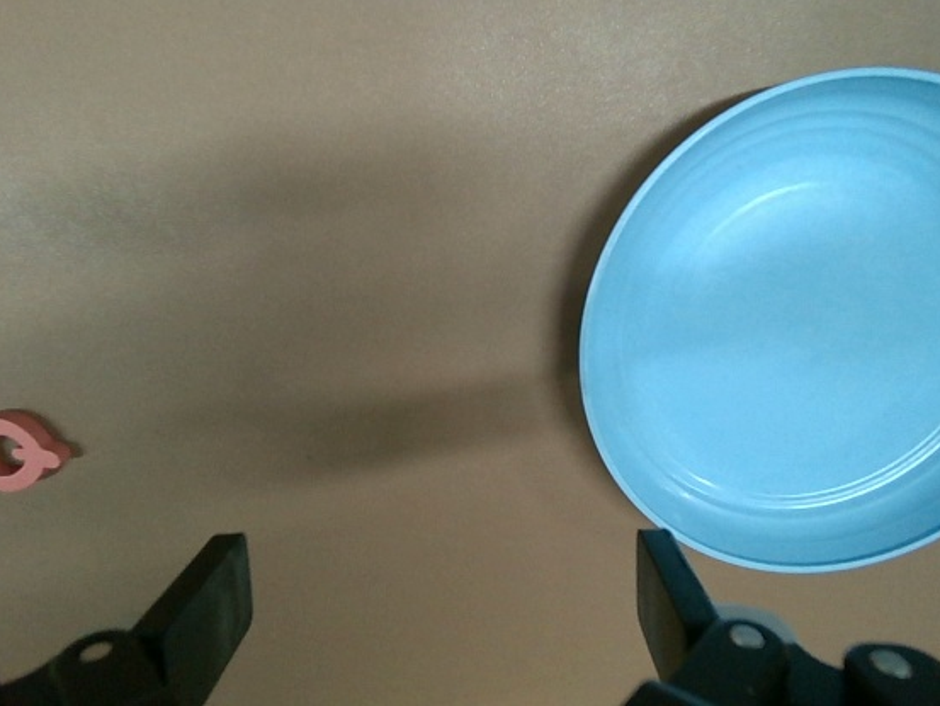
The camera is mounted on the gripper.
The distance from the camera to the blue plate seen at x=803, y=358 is 269 millimetres.
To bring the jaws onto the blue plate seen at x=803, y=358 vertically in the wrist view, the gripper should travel 24 millimetres up.
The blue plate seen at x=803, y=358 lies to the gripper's right.
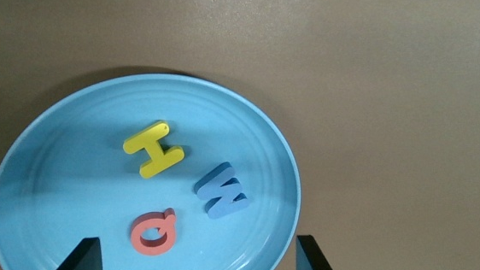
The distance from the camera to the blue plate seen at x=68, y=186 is 218 millimetres.
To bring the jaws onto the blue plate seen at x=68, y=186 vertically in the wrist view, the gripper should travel 9 millimetres up.
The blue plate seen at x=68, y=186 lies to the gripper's left.
